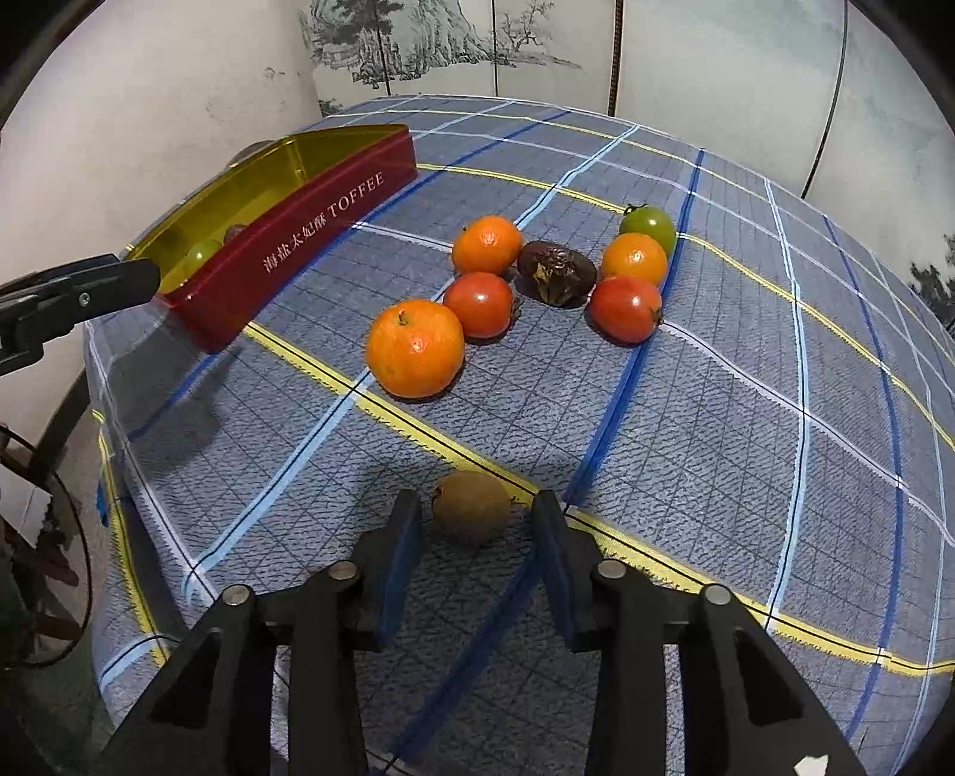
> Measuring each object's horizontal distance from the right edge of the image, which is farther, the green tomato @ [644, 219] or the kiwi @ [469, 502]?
the kiwi
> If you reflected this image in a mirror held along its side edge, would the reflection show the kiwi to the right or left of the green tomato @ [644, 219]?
right
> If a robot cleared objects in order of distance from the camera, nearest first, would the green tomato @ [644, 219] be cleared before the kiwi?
no
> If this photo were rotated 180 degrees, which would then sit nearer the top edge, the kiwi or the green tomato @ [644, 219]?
the kiwi
